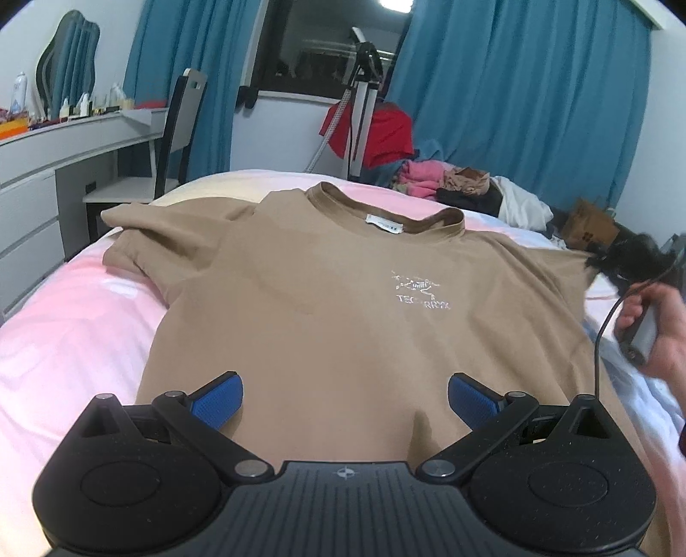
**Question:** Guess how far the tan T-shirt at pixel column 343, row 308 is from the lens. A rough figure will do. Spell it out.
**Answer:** two hundred sixty millimetres

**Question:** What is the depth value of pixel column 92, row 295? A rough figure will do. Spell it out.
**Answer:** two hundred nineteen millimetres

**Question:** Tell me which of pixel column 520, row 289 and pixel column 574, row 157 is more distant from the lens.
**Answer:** pixel column 574, row 157

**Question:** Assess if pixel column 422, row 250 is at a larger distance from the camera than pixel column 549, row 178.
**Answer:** no

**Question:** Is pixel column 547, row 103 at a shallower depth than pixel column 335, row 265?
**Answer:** no

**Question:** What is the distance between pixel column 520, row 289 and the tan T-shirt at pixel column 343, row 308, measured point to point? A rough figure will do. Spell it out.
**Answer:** two hundred thirty-two millimetres

